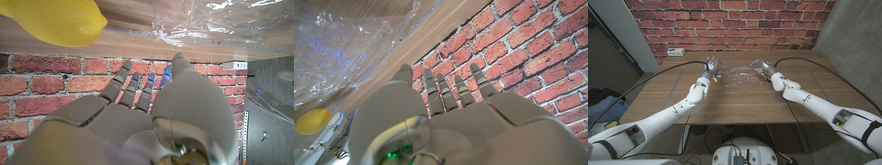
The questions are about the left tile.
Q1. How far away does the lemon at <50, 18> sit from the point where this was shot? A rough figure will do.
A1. Approximately 3in.

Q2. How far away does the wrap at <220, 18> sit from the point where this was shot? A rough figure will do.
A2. Approximately 7in.

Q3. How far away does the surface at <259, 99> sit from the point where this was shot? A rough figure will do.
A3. Approximately 9in.

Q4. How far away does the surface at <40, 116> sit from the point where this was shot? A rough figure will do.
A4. Approximately 14in.

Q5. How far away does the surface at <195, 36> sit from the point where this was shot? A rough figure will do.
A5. Approximately 9in.

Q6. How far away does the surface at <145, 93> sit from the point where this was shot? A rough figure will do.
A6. Approximately 5in.

